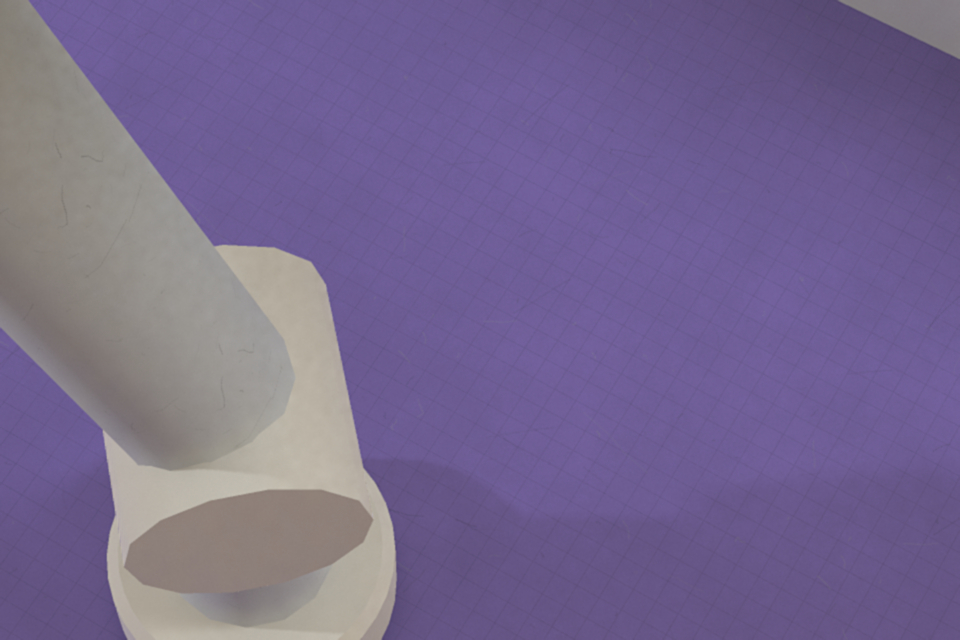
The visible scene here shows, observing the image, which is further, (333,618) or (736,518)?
(736,518)

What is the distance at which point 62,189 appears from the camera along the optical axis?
57.6cm

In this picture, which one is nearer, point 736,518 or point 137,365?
point 137,365

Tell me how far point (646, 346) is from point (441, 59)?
143 millimetres

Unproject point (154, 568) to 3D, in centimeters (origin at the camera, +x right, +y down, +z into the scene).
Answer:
(-9.4, 7.2, 73.4)

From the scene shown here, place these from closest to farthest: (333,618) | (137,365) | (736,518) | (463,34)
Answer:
(137,365)
(333,618)
(736,518)
(463,34)

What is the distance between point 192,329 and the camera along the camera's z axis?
25.68 inches

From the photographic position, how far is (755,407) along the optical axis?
90.2 cm

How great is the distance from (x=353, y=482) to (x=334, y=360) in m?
0.043

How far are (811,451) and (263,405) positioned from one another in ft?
0.856

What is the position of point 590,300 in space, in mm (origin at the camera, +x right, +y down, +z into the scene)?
(40, -7, 920)

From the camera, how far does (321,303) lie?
2.470 ft

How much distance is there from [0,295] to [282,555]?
17.2cm

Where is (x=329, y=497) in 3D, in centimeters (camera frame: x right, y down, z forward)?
(-4.2, 5.0, 71.5)

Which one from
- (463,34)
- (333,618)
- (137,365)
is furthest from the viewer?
(463,34)

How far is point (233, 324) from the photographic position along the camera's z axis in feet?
2.212

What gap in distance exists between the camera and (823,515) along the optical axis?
88.3 cm

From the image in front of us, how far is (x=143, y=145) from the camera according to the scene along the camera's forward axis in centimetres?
94.7

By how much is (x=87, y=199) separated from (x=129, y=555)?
0.545 feet

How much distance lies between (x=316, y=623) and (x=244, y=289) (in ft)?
0.557

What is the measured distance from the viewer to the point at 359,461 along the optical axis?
74.0cm

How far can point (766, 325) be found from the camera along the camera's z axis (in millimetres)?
916
